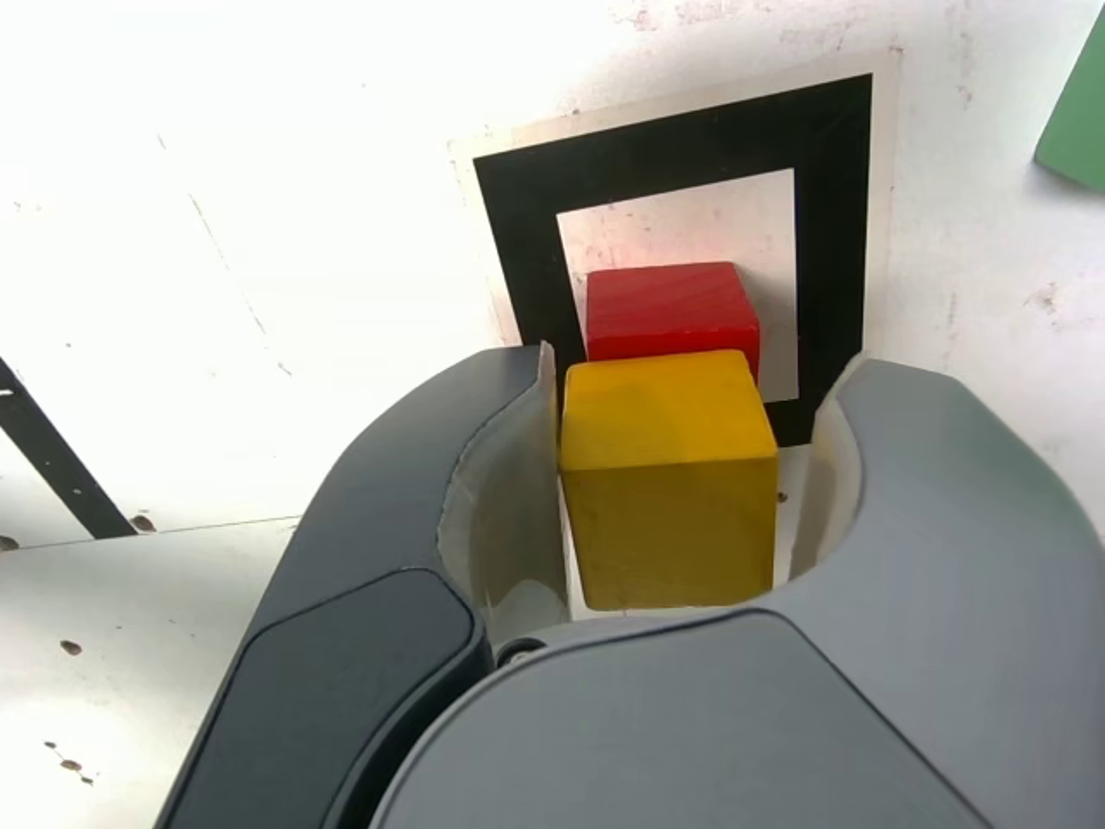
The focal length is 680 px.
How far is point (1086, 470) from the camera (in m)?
0.214
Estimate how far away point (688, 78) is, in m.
0.159
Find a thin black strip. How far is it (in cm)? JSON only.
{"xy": [25, 422], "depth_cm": 23.3}
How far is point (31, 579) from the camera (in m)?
0.282
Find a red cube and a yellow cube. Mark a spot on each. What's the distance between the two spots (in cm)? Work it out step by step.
Red cube: pixel (669, 310), depth: about 16.2 cm
Yellow cube: pixel (669, 467), depth: about 12.0 cm
Gap across the image: about 3.5 cm
Depth gap = 16.2 - 12.0 = 4.2 cm
Distance = sqrt(gap across the image^2 + depth gap^2) = sqrt(3.5^2 + 4.2^2) = 5.5 cm
